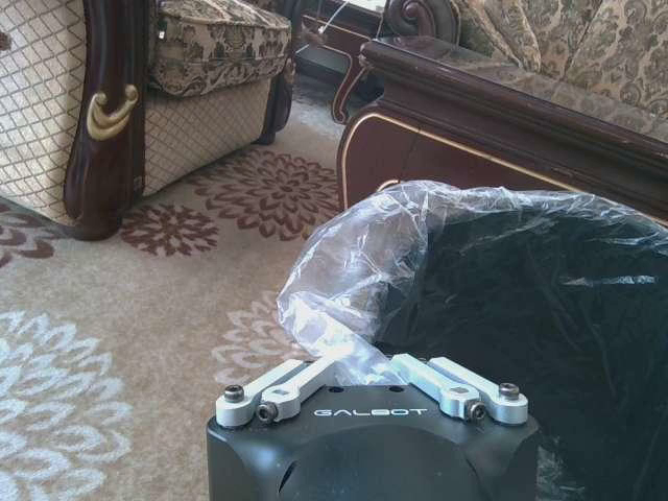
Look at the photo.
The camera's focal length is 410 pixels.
Relative to the camera, point (x=428, y=17) sits at a depth of 1.61 metres.
Depth comparison of point (x=281, y=116) and point (x=225, y=126): the farther is point (x=281, y=116).
Comparing how far point (x=257, y=303) and point (x=487, y=51) are from the camera, the nearer is point (x=257, y=303).
From where the picture was taken, point (x=104, y=44) is about 0.66 metres away.
Relative to the camera, point (x=582, y=40) sits at a depth of 1.98 metres.
The distance of point (x=582, y=40) from point (x=257, y=303) is about 2.12 metres.
The actual distance between point (x=225, y=126) and point (x=428, y=17) is close to 0.99 metres.
